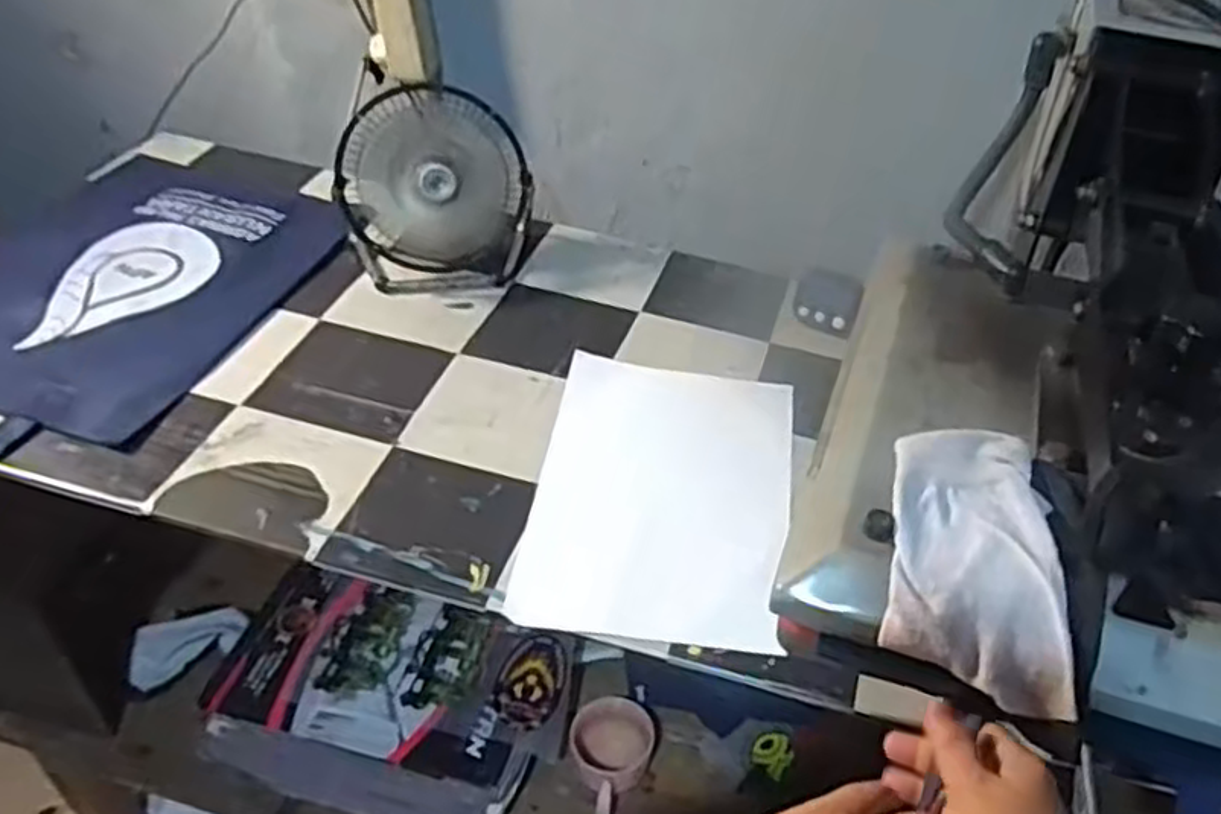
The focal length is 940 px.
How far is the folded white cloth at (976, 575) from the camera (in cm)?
51.0
